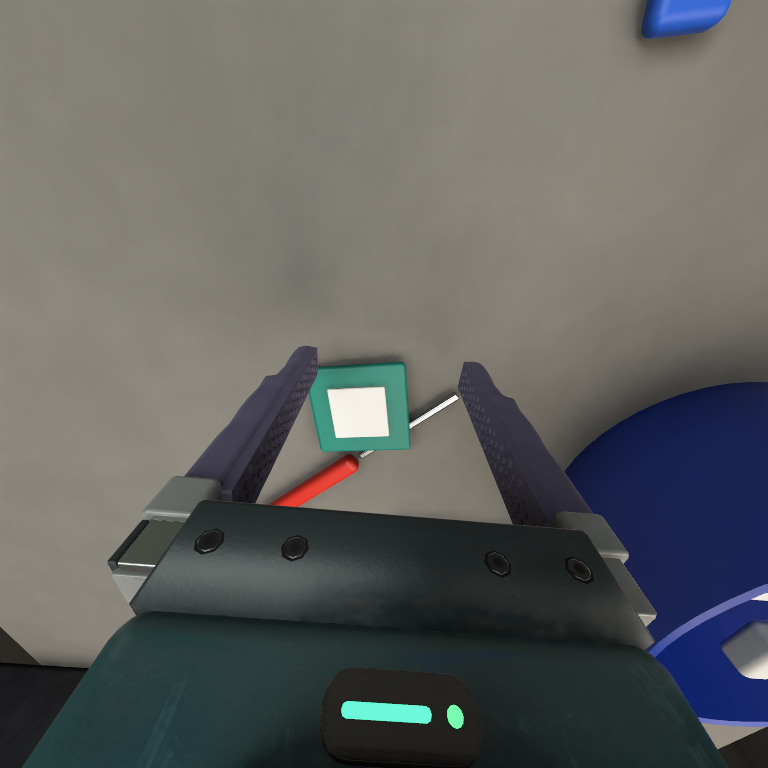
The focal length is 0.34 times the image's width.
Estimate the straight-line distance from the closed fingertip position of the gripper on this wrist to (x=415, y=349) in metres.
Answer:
0.039

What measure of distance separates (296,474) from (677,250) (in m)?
0.299

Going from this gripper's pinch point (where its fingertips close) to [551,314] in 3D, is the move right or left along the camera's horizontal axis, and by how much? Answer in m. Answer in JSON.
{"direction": "right", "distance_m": 0.102}

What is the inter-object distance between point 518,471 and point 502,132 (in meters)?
0.159

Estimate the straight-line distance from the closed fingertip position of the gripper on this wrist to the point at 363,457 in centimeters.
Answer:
9.8

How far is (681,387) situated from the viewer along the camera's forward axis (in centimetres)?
20.9

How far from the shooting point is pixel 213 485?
0.073 meters

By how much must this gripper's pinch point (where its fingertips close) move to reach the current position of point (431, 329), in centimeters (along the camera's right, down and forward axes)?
(2.8, -2.6, 2.5)

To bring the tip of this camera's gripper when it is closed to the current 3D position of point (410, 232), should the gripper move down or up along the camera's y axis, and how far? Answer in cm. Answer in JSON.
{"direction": "up", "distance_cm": 7.5}

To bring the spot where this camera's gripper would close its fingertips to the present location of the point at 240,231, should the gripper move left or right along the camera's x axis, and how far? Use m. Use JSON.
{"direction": "left", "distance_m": 0.084}

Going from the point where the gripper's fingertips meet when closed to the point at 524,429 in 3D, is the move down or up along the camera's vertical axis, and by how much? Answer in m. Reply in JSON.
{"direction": "down", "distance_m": 0.026}

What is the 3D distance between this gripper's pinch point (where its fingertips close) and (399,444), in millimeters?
76

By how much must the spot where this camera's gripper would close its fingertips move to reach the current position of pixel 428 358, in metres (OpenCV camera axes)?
(0.027, -0.008, 0.034)

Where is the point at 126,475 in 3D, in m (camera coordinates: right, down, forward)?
(-0.226, 0.080, 0.261)

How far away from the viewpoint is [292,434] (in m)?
0.236

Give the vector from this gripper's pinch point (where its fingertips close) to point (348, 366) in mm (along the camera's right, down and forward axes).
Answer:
(-27, -2, 32)

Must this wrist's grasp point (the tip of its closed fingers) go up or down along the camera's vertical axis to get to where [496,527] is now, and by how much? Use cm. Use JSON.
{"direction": "down", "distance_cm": 3.9}

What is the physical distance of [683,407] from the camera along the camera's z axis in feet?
0.665

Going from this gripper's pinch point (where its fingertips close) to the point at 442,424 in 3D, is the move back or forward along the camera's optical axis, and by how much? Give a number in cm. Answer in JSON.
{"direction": "forward", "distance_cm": 6.0}

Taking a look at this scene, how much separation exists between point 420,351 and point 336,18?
0.524 ft
